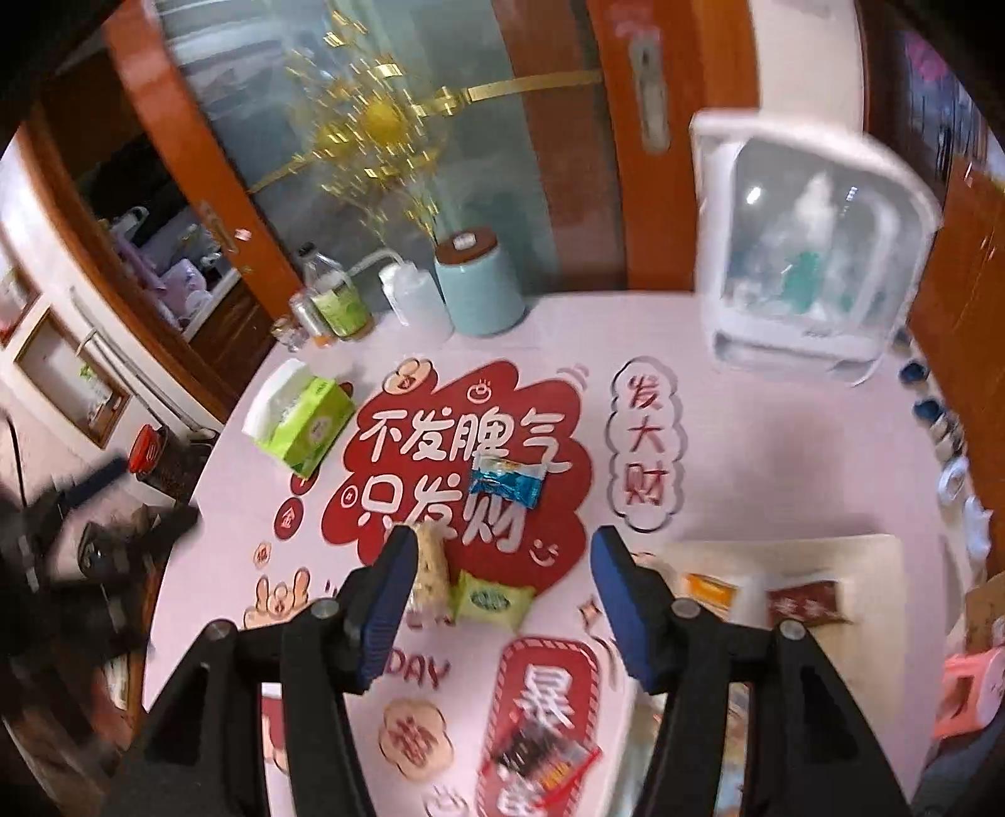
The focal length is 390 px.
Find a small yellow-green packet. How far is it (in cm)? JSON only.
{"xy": [479, 599], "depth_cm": 33.3}
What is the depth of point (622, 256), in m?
0.52
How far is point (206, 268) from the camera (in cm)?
114.8
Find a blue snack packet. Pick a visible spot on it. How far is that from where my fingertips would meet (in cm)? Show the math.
Where the fingertips would meet: pixel (506, 538), depth ~ 12.9 cm
Blue snack packet: pixel (510, 481), depth ~ 39.2 cm
Forward = object depth - fingertip depth = 39.2 - 12.9 = 26.3 cm
Right of the fingertips ~ 0.7 cm
Down from the fingertips ~ 1.3 cm
Total distance = sqrt(forward**2 + right**2 + down**2) = sqrt(26.3**2 + 0.7**2 + 1.3**2) = 26.3 cm
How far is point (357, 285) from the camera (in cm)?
61.8
